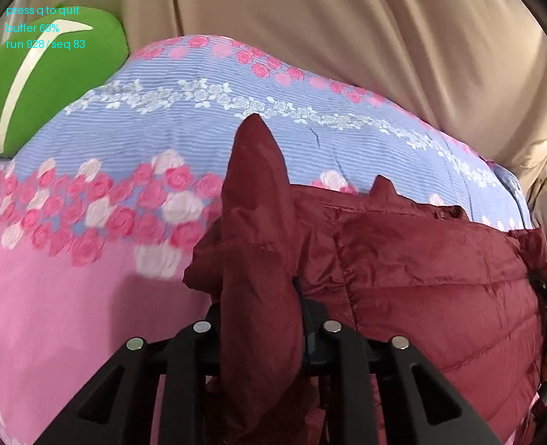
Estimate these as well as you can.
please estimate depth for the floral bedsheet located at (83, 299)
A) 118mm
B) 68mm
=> A
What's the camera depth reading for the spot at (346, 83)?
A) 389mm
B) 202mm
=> A
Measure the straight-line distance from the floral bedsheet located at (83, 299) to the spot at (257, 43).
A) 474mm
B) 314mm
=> A
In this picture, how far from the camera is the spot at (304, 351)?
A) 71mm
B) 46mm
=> A
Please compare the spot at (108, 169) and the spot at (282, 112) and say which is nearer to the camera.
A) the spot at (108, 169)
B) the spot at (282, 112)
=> A
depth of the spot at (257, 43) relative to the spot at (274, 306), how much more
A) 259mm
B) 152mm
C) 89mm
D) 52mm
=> A
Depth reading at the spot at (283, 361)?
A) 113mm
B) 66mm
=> B
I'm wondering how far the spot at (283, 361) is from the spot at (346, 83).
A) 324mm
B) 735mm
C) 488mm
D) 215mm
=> C
